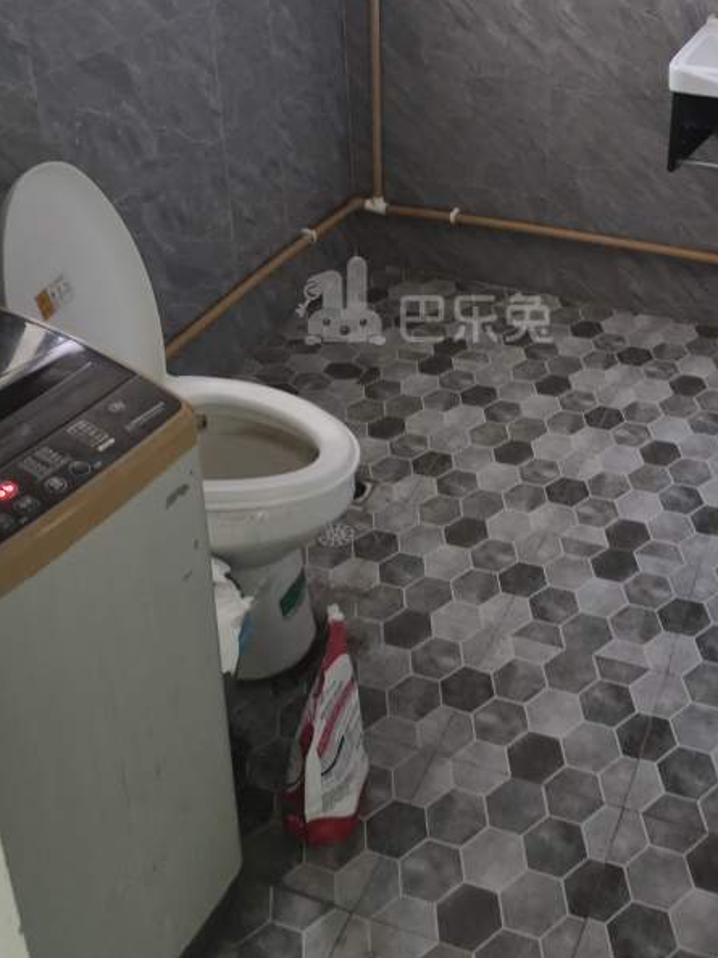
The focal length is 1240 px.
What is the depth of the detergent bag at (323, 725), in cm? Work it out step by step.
Opposite edges: (340, 611), (311, 843)
Actual size: about 32.7 cm
Size in pixels = sqrt((340 - 311)^2 + (843 - 611)^2) = 234 px
Distance from the camera = focal length * actual size / size in pixels = 1240 * 32.7 / 234 = 173.3 cm
